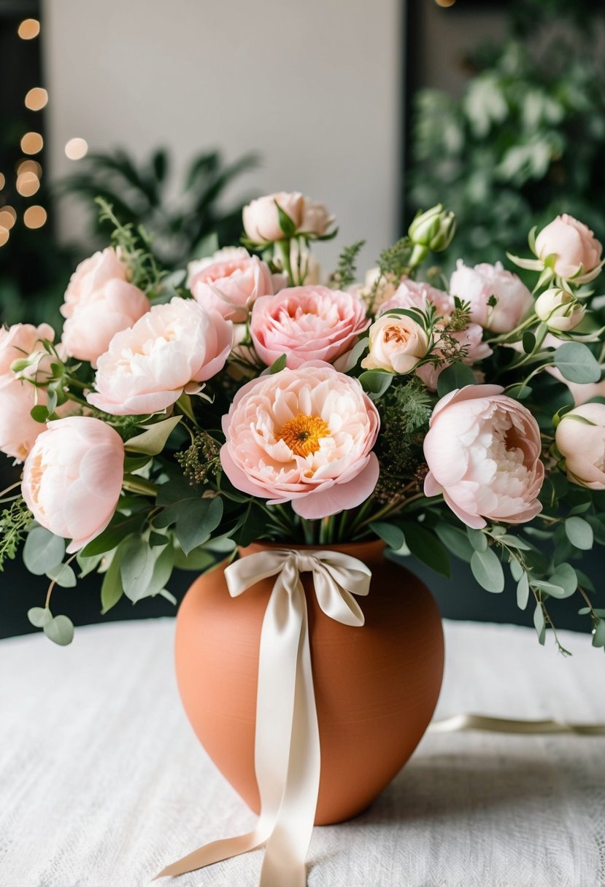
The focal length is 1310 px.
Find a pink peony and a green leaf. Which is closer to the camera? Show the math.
Pink peony: pixel (303, 440), depth ≈ 87.8 cm
Green leaf: pixel (112, 584), depth ≈ 99.1 cm
Compare the depths: 87.8 < 99.1
Answer: pink peony
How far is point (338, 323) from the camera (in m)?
0.906
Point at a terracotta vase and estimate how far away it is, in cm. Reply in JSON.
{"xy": [346, 678], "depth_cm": 92.6}
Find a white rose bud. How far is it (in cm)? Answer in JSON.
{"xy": [395, 344], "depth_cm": 86.5}
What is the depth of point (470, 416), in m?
0.834
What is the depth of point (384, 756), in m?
0.952
